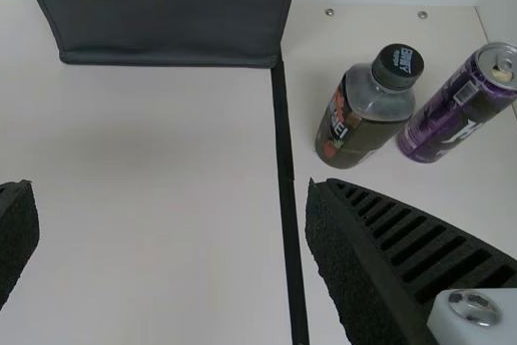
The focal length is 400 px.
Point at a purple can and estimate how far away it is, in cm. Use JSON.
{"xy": [485, 85], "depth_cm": 36.1}
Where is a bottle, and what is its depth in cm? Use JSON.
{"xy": [372, 105], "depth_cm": 37.1}
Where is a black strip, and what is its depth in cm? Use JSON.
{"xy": [281, 105], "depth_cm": 52.1}
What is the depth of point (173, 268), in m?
0.428
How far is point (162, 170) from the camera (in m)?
0.477
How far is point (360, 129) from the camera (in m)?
0.393
